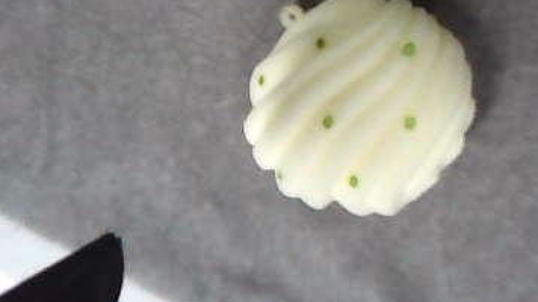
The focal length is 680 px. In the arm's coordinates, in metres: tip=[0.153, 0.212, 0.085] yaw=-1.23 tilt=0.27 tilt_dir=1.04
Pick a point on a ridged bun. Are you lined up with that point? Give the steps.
Ridged bun: pixel (363, 98)
Spot straight below the gripper: (379, 192)
Gap right in the image ~ -0.005 m
Gap up in the image ~ 0.022 m
Image right, in the arm's axes = (cos(yaw), sin(yaw)) = (cos(-1.23), sin(-1.23)) = (0.334, -0.942)
Image up, in the arm's axes = (-sin(yaw), cos(yaw)) = (0.942, 0.334)
Move = gap right * image right + gap up * image up = -0.005 * (0.334, -0.942) + 0.022 * (0.942, 0.334) = (0.019, 0.012) m
Target = tip + move = (0.153, 0.212) + (0.019, 0.012) = (0.172, 0.224) m
Length of the move = sqrt(0.019**2 + 0.012**2) = 0.022 m
Lined up (within 0.02 m)? 0.022 >= 0.02, so no
